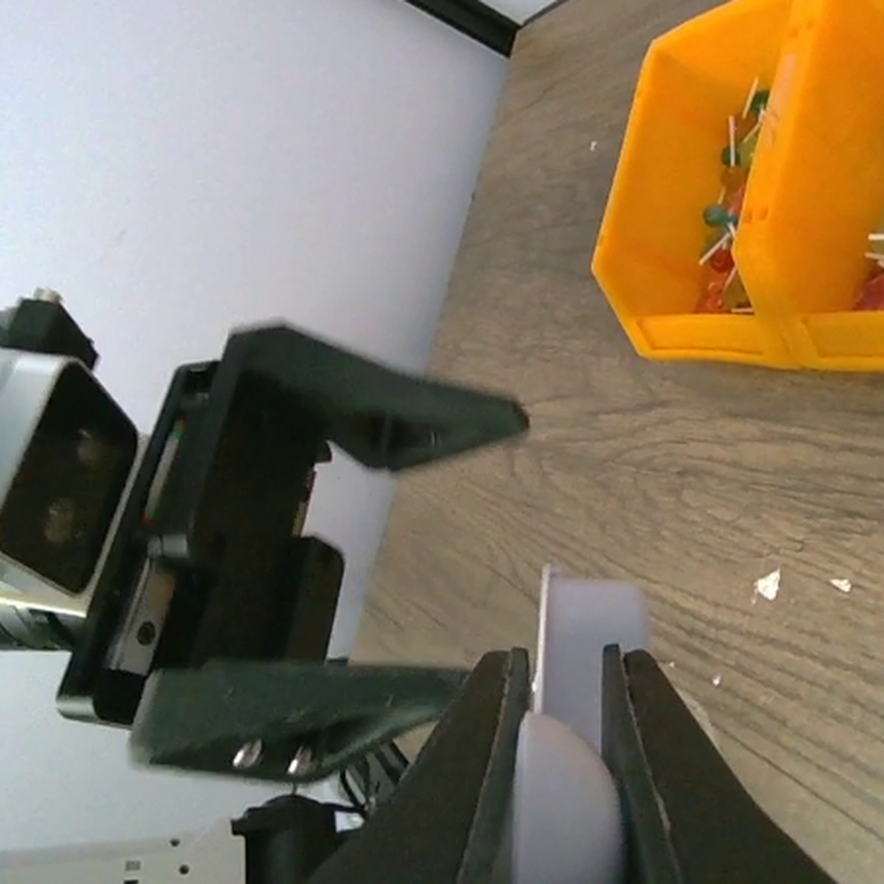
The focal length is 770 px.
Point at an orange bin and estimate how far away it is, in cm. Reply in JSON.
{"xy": [700, 71], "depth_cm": 44.5}
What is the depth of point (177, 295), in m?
0.731
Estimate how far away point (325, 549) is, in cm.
24.1
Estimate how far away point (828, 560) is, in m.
0.362
